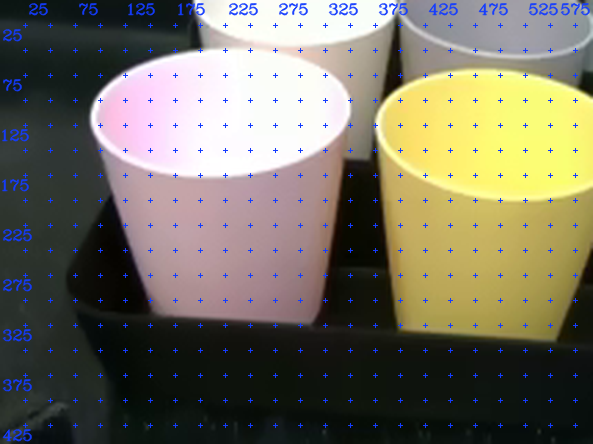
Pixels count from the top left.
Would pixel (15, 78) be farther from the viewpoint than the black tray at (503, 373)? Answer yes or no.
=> Yes.
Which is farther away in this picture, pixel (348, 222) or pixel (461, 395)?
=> Pixel (348, 222).
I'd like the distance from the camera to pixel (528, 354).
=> 24.9 centimeters.
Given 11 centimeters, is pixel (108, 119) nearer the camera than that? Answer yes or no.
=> No.
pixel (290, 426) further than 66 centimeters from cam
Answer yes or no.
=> No.
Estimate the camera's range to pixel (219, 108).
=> 30.2 centimeters.
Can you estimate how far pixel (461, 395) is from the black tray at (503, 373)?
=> 1.7 centimeters.
